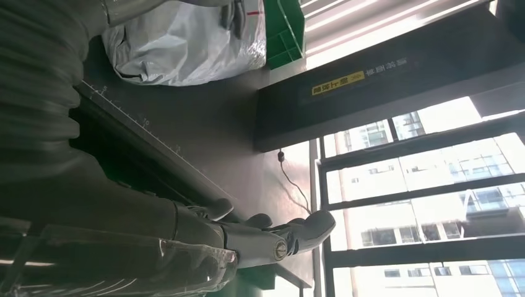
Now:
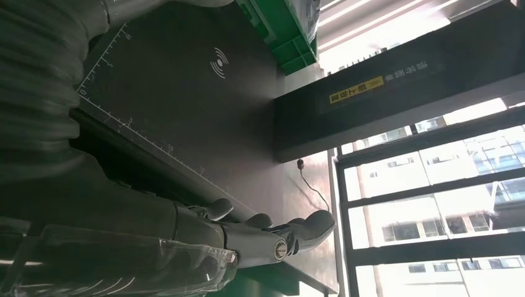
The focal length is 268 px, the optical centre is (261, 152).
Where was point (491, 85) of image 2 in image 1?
[468, 80]
